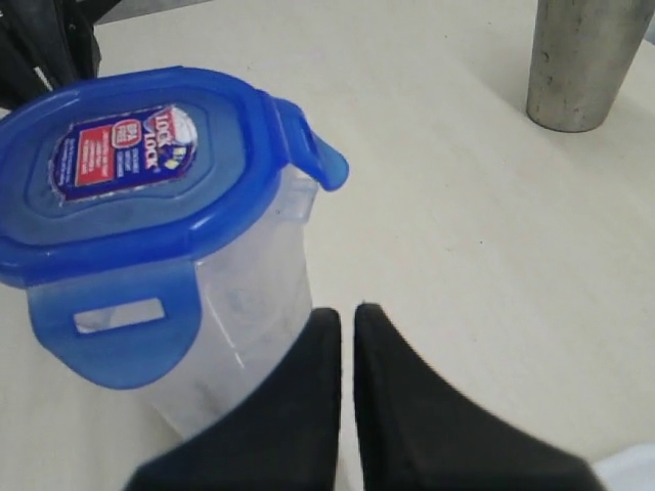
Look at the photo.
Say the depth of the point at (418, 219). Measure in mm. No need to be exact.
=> 361 mm.
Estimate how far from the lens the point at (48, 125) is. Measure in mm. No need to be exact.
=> 148 mm.
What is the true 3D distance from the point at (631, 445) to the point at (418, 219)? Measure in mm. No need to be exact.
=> 180 mm.
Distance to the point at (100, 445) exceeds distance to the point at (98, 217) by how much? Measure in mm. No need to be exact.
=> 148 mm.
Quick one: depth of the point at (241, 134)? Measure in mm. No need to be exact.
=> 136 mm.
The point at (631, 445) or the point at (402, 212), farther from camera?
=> The point at (402, 212).
